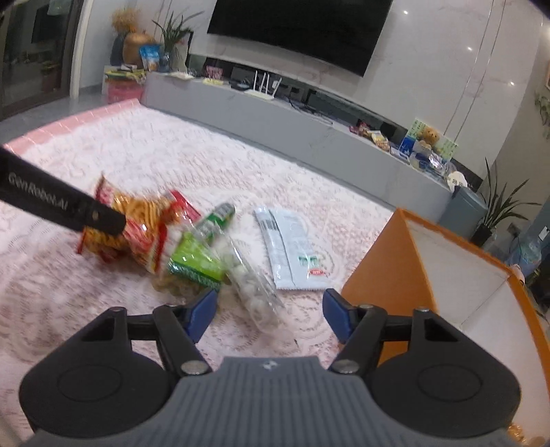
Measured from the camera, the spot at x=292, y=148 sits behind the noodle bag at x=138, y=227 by 1.398 m.
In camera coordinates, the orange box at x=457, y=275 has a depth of 0.232 m.
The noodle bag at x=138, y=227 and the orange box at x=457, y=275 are 0.324 m apart.
